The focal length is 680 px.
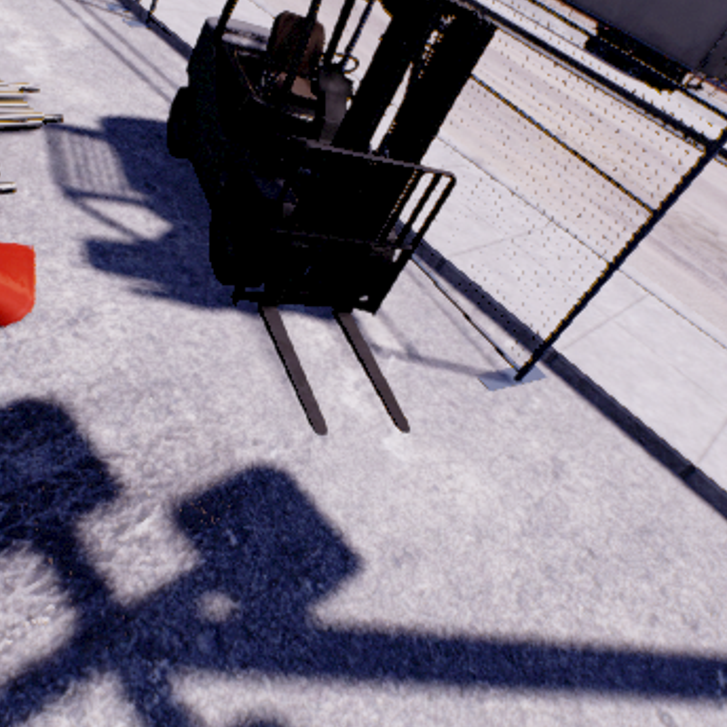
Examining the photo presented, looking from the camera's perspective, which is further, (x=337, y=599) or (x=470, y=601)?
(x=470, y=601)

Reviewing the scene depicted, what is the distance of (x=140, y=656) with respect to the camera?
271 cm

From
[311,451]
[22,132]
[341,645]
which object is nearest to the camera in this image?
[341,645]

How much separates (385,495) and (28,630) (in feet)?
6.65

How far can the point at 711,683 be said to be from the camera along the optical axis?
418 cm

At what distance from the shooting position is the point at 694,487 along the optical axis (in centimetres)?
558

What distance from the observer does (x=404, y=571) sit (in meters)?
3.67

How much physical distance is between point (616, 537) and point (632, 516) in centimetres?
33

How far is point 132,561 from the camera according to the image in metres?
2.96

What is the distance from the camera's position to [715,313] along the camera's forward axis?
905 centimetres

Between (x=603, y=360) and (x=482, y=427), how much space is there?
1.79 metres

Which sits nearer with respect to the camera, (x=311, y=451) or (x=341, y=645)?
(x=341, y=645)

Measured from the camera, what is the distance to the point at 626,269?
314 inches

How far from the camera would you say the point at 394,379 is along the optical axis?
4813 millimetres

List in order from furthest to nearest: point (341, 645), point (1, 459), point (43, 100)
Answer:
point (43, 100)
point (341, 645)
point (1, 459)

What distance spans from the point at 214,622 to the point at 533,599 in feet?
6.08

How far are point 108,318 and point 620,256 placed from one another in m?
3.38

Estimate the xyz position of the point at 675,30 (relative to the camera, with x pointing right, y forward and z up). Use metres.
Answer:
(8.85, 20.35, 9.71)

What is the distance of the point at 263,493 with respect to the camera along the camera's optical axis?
3.57 meters

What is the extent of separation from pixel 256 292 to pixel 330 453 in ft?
4.01

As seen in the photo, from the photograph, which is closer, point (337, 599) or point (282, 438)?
point (337, 599)

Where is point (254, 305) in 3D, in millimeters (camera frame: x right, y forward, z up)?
(-785, 4671, 416)

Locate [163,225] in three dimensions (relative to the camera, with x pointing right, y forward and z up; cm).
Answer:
(-152, 485, 104)
